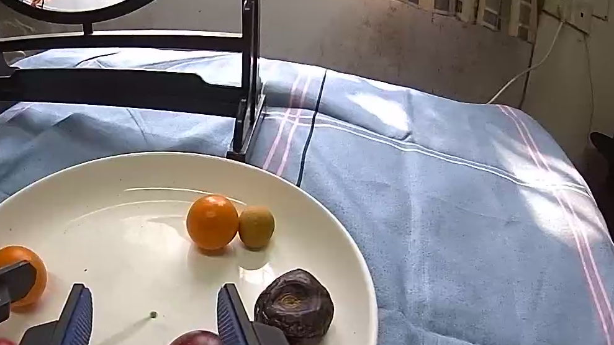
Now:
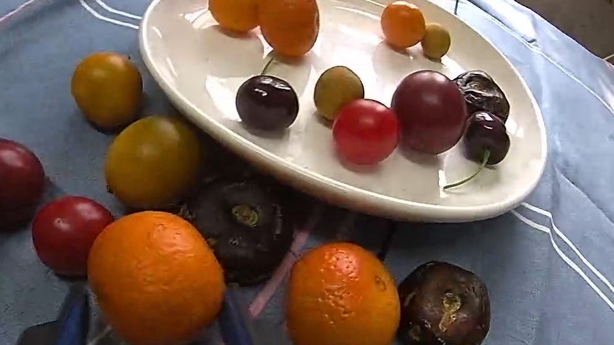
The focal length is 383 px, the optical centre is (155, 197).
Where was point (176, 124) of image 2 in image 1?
out of view
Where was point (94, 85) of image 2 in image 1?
out of view
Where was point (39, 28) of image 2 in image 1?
out of view
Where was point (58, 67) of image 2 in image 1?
out of view
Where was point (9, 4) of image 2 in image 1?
out of view
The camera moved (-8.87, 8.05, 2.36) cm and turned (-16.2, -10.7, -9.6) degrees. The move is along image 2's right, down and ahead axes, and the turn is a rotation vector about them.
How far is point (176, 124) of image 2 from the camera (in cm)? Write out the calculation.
Match in image 1: out of view, so can't triangulate
Estimated depth: about 15.1 cm
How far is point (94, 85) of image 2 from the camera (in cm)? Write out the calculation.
Match in image 1: out of view, so can't triangulate
Estimated depth: about 18.2 cm
